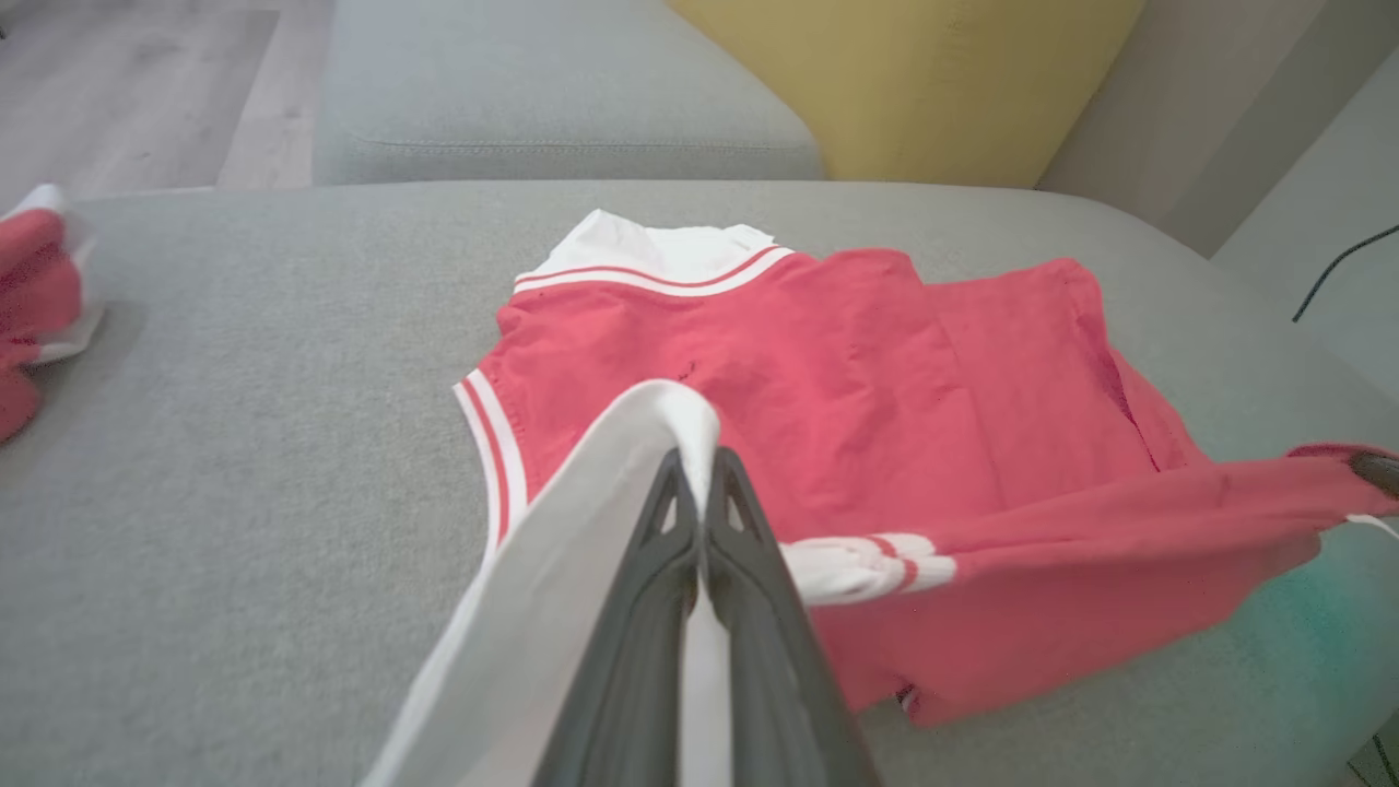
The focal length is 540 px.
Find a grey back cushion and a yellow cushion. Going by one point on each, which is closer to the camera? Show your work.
Grey back cushion: pixel (547, 100), depth ≈ 54.0 cm
Yellow cushion: pixel (907, 77), depth ≈ 60.0 cm
Depths: 54.0 < 60.0
Closer to the camera: grey back cushion
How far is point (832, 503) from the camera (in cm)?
21.6
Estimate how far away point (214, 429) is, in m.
0.20
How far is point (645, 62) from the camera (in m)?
0.64
